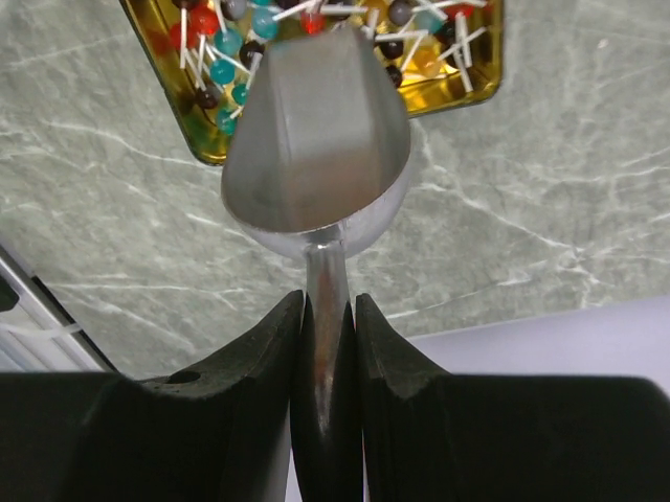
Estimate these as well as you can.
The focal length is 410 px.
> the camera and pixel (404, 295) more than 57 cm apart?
No
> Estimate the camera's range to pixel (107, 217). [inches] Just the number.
11.9
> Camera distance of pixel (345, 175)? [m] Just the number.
0.148
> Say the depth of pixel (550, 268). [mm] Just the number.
382
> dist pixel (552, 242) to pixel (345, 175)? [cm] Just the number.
28.2
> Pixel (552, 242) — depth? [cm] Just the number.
36.1
